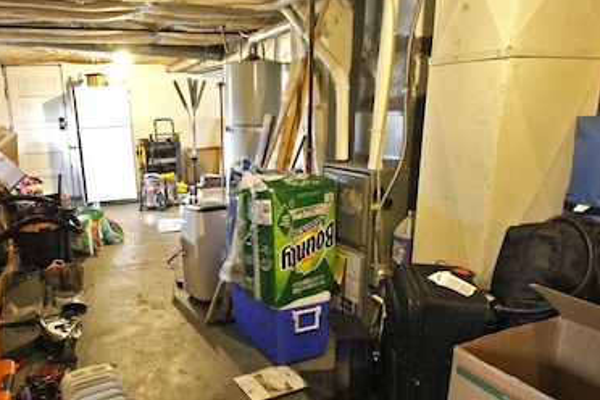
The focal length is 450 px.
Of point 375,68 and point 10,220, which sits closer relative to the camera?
point 375,68

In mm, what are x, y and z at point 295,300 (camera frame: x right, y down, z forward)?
(-38, 550, 2421)

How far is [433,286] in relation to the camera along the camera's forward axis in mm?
1820

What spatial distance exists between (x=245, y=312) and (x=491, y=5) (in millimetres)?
1915

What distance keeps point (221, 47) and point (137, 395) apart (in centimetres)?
453

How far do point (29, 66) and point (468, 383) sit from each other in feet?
24.9

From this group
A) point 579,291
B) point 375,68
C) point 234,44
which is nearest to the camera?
point 579,291

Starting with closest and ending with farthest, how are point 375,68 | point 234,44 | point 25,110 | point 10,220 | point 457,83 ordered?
point 457,83
point 375,68
point 10,220
point 234,44
point 25,110

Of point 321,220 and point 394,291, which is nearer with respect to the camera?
point 394,291

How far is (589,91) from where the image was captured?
2119mm

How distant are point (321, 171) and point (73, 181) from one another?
537cm

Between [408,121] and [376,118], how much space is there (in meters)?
0.17

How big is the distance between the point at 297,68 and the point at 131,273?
7.27 feet

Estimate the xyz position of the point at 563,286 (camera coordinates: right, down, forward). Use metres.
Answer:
(0.92, 0.32, 1.77)

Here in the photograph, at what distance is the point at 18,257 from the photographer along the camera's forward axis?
350 centimetres

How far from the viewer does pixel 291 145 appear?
360cm

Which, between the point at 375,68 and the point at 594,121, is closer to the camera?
the point at 594,121

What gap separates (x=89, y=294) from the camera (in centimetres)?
327

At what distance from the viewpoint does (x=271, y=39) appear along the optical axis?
4.60 meters

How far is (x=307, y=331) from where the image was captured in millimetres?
2462

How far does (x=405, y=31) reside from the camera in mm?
2580

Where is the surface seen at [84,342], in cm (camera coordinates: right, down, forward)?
(-134, 88, 254)

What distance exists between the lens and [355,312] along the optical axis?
275 centimetres
